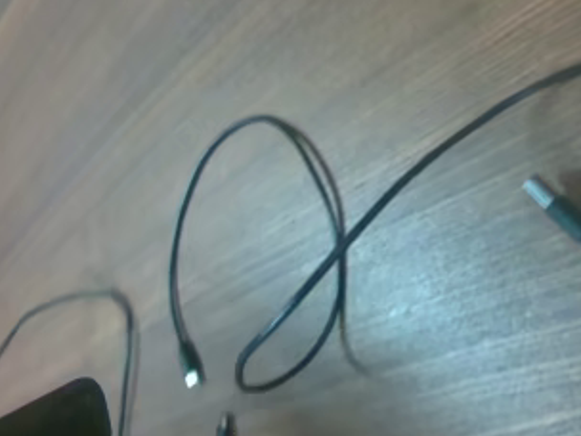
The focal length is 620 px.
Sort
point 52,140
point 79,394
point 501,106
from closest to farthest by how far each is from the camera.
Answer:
1. point 79,394
2. point 501,106
3. point 52,140

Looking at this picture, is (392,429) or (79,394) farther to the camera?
(392,429)

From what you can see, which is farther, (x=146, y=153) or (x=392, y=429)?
(x=146, y=153)

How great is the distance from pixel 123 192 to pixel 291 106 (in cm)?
19.1

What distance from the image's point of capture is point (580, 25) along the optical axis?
219mm

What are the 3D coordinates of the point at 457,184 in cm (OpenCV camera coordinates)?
(7.3, -1.4, 26.2)

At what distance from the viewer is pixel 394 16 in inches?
11.46

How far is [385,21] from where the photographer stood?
11.63 inches

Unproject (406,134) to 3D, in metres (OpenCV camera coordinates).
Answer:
(0.054, -0.039, 0.285)

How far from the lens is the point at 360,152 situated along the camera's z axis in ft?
1.01

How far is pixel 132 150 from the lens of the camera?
1.569ft

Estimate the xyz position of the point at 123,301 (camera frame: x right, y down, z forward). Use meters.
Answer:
(-0.117, 0.059, 0.483)

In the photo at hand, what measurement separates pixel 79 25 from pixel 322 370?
38.3 centimetres

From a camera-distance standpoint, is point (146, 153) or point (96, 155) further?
point (96, 155)

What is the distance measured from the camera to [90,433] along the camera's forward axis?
98 mm

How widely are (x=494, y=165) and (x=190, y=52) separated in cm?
24.7

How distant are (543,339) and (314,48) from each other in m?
0.19

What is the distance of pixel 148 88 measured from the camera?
0.46m

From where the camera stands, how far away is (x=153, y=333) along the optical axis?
17.72 inches

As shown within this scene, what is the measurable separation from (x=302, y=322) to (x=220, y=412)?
0.305ft

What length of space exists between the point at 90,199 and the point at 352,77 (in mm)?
288

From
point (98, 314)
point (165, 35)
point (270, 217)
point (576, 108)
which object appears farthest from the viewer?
point (98, 314)

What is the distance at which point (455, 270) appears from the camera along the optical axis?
0.26m
